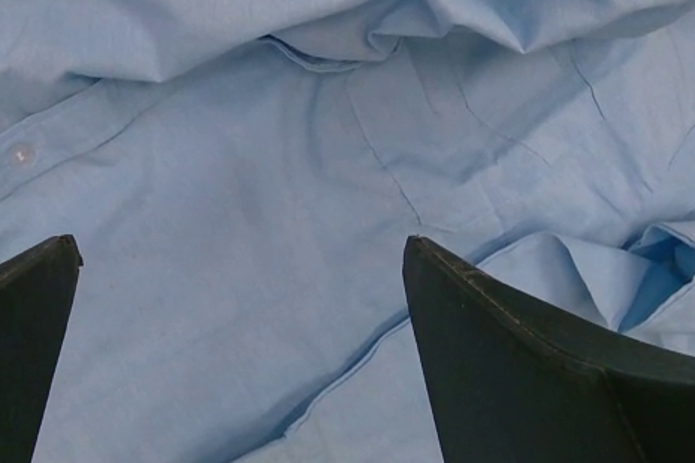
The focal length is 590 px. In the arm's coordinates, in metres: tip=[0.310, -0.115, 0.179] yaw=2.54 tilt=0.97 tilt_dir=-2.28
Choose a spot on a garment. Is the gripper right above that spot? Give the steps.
Garment: at (293, 114)
Where the gripper would land: (206, 240)
Offset right in the picture ≈ 0.045 m
Offset up in the picture ≈ 0.066 m
Picture right, in the arm's axes = (cos(yaw), sin(yaw)) = (cos(2.54), sin(2.54)) = (-0.824, 0.566)
Picture up, in the arm's axes = (-sin(yaw), cos(yaw)) = (-0.566, -0.824)
Move = offset right * picture right + offset up * picture up = 0.045 * (-0.824, 0.566) + 0.066 * (-0.566, -0.824) = (-0.074, -0.029) m
Target = tip + move = (0.310, -0.115) + (-0.074, -0.029) = (0.236, -0.144) m
Length of the move = sqrt((-0.074)^2 + (-0.029)^2) = 0.079 m
Lined up (within 0.02 m)? 0.079 >= 0.02, so no
